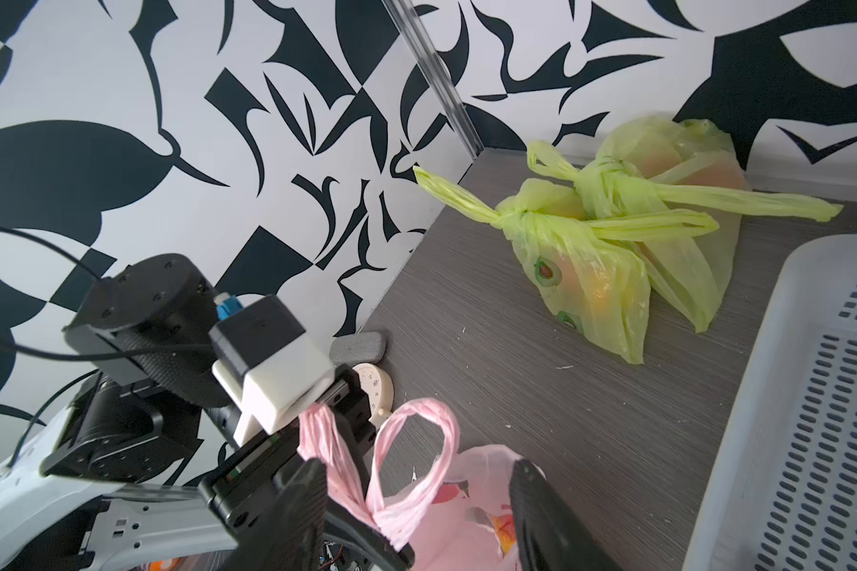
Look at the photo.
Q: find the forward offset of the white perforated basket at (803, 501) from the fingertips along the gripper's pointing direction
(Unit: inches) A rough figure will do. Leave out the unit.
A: 5
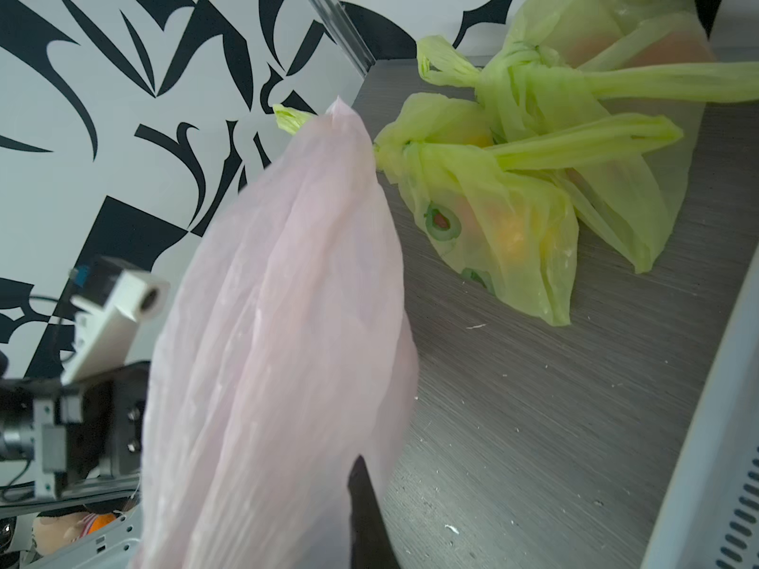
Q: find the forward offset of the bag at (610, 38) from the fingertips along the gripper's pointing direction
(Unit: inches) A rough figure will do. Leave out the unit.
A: 11
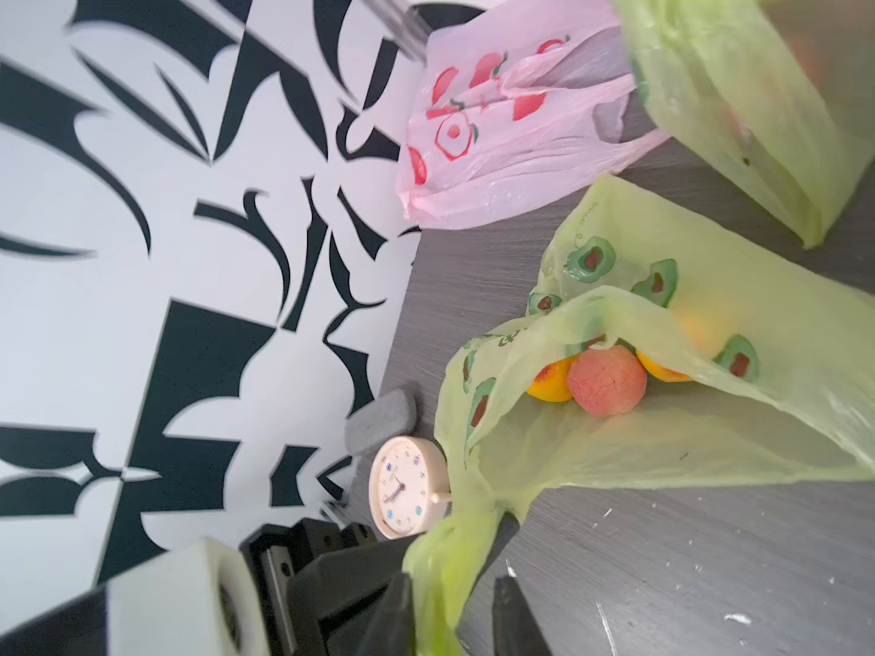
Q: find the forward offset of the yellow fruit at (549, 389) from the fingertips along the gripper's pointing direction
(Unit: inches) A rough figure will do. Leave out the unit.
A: 10
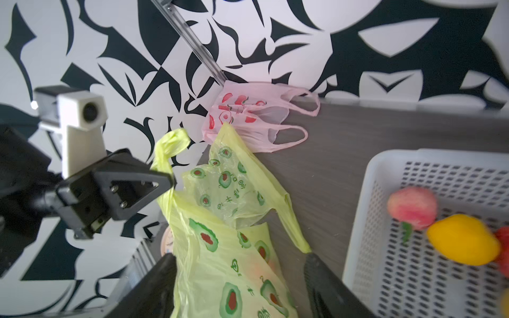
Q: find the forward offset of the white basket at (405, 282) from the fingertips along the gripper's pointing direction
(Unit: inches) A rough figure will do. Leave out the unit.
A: 5
